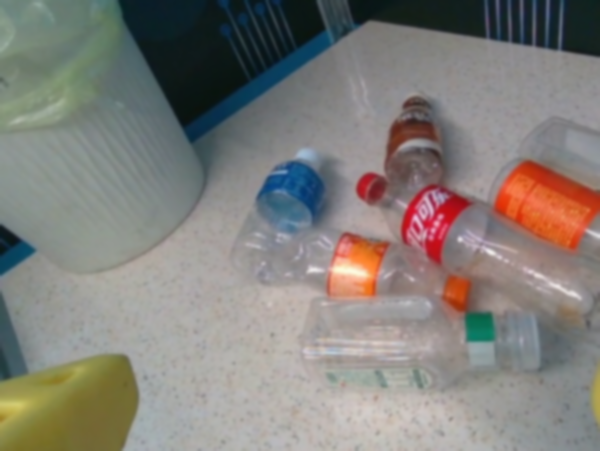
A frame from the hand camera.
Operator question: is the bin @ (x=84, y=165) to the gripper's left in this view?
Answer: yes
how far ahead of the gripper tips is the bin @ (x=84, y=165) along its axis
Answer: about 34.9cm
